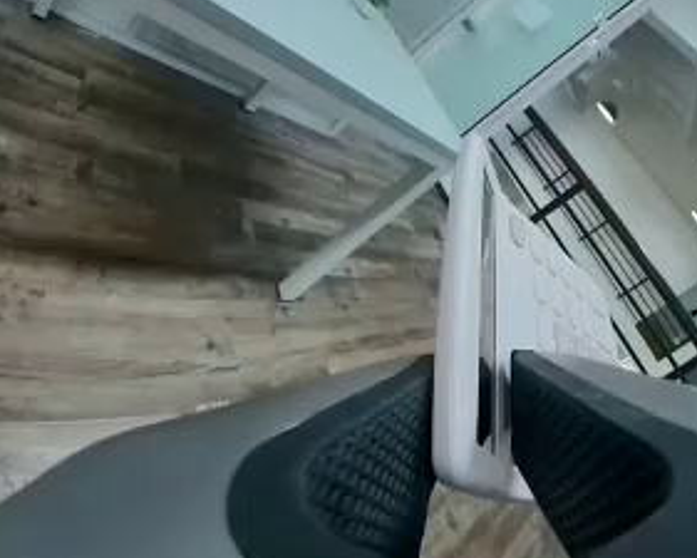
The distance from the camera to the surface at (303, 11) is 59.2 cm.
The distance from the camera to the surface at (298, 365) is 124.6 cm.
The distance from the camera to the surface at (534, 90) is 215.1 cm.
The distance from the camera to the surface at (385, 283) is 178.4 cm.
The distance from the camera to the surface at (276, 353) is 121.5 cm.
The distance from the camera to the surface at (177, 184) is 125.3 cm.
